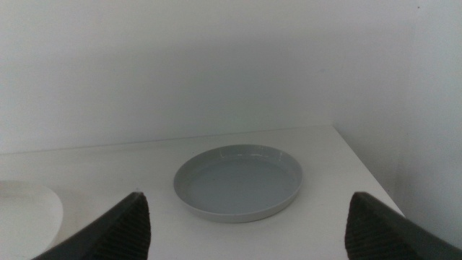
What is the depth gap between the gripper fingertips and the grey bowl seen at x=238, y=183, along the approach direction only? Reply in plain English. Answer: The approach-axis offset between the TCP and the grey bowl seen at x=238, y=183 is 33 cm.
